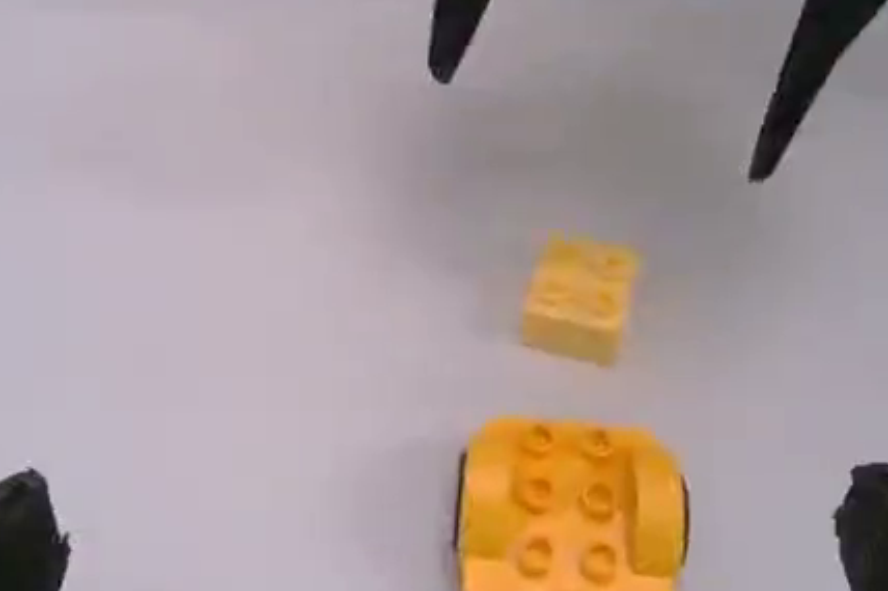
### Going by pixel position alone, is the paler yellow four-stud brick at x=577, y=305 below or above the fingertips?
Above

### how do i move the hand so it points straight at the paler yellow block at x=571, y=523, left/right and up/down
Right 3 centimetres; down 9 centimetres

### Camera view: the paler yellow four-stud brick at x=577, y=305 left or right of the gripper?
Right

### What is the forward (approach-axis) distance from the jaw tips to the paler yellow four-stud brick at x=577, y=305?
15 centimetres

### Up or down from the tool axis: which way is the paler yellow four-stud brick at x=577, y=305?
Down

